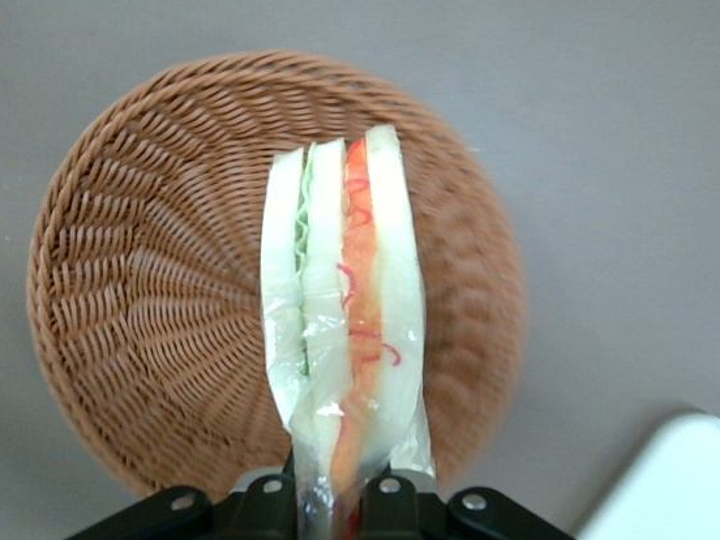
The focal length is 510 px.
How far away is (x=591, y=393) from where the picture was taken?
1.109ft

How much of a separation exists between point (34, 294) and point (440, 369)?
254mm

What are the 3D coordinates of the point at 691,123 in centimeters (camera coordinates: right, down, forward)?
(21.0, -9.3, 31.1)

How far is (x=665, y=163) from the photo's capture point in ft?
1.036

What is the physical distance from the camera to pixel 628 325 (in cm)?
33.0

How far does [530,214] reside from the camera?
328mm

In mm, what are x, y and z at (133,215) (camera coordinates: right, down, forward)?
(-147, -35, 338)

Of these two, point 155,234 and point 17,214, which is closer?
point 155,234

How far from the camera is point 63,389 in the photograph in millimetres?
316

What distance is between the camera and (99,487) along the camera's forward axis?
0.383m

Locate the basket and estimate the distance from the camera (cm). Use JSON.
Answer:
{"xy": [146, 292], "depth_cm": 34.7}

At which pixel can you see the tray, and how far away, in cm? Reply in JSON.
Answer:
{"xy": [707, 513], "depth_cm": 33.7}

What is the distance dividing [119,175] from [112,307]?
0.090 metres

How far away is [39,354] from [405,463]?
279 millimetres

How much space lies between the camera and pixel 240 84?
0.287 meters

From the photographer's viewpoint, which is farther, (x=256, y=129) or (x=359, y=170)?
(x=256, y=129)

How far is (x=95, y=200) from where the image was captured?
0.314m

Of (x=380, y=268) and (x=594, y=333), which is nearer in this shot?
(x=380, y=268)

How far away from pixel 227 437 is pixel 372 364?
0.841 feet

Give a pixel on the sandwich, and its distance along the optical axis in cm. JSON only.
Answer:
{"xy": [341, 305], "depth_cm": 14.1}
